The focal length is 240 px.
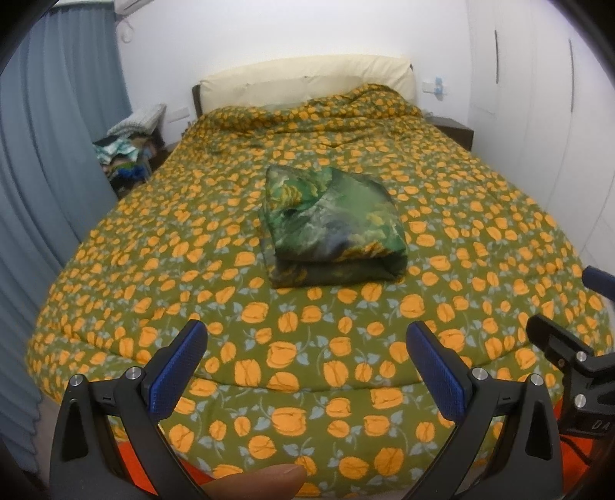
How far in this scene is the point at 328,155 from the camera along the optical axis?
95.8 centimetres

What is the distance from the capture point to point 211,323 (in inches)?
16.09

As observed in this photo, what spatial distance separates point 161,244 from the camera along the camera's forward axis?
0.612 meters

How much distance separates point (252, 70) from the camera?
4.495 ft

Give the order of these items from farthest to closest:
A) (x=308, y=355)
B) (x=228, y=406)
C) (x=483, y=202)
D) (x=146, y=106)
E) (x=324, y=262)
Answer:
(x=146, y=106)
(x=483, y=202)
(x=324, y=262)
(x=308, y=355)
(x=228, y=406)

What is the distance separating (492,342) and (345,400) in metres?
0.284

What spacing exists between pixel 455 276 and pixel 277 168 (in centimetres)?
45.3

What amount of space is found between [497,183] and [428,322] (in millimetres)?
722

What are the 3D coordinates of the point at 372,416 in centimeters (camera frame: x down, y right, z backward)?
(22.5, 9.2, -26.7)

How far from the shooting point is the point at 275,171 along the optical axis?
49.2cm

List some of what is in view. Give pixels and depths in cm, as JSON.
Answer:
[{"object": "green patterned garment", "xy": [333, 227], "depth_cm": 40.3}, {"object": "cream headboard", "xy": [308, 83], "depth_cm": 138.9}]

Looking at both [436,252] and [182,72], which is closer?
[436,252]

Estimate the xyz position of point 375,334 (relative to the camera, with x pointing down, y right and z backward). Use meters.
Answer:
(0.132, 0.116, -0.369)

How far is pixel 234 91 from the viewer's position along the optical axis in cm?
144.0

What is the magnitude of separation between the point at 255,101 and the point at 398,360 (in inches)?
71.13

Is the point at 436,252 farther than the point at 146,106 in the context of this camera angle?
No

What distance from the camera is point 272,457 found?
22.9cm

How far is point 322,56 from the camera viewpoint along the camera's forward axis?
1310mm
